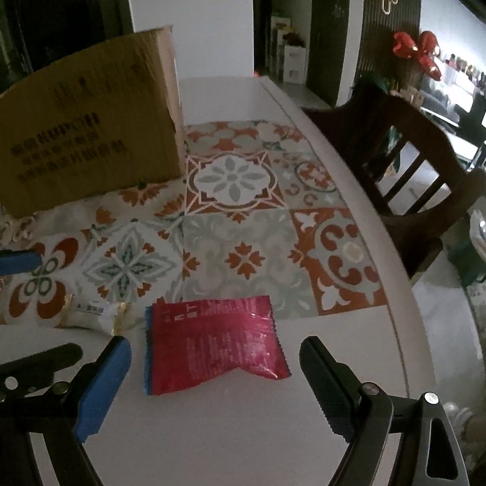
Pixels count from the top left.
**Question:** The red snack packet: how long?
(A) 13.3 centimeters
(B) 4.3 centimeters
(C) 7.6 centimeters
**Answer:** (C) 7.6 centimeters

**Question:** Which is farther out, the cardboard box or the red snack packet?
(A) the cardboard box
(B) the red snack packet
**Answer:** (A) the cardboard box

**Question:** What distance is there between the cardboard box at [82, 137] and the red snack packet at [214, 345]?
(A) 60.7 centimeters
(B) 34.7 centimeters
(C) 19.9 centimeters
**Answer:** (C) 19.9 centimeters

